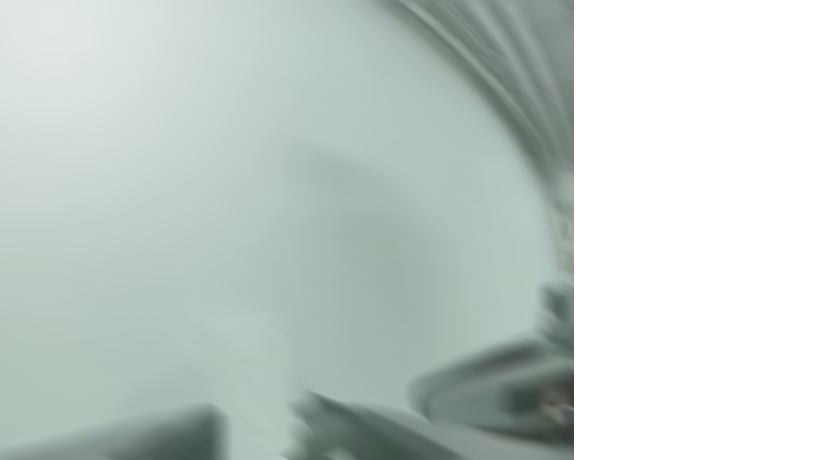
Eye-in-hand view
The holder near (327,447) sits 15.3 cm from the camera.
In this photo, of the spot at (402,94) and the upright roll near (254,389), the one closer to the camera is the upright roll near (254,389).
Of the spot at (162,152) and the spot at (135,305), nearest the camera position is the spot at (135,305).
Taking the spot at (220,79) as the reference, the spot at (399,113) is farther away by 24.0 cm.
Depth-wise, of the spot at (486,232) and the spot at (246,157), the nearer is the spot at (246,157).
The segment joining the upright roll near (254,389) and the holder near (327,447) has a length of 8.5 cm.
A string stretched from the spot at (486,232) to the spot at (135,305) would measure 82.8 cm.
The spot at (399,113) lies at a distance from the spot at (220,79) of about 43.4 cm.
